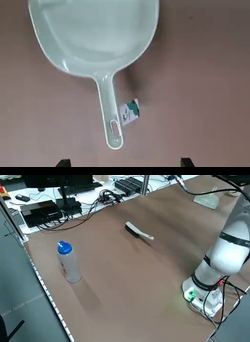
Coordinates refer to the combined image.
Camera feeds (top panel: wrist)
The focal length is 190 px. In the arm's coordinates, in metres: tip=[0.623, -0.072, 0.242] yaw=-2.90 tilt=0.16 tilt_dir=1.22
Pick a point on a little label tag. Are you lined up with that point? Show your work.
Little label tag: at (129, 111)
Going straight down, the gripper lands at: (144, 92)
Offset right in the image ≈ -0.029 m
Offset up in the image ≈ -0.035 m
Image right, in the arm's axes = (cos(yaw), sin(yaw)) = (cos(-2.90), sin(-2.90)) = (-0.971, -0.239)
Image up, in the arm's axes = (-sin(yaw), cos(yaw)) = (0.239, -0.971)
Move = offset right × image right + offset up × image up = -0.029 × (-0.971, -0.239) + (-0.035) × (0.239, -0.971) = (0.020, 0.041) m
Goal = tip + move = (0.623, -0.072) + (0.020, 0.041) = (0.643, -0.031) m
Distance to move = √(0.020² + 0.041²) = 0.046 m
Lined up (within 0.02 m)? 0.046 ≥ 0.02, so no
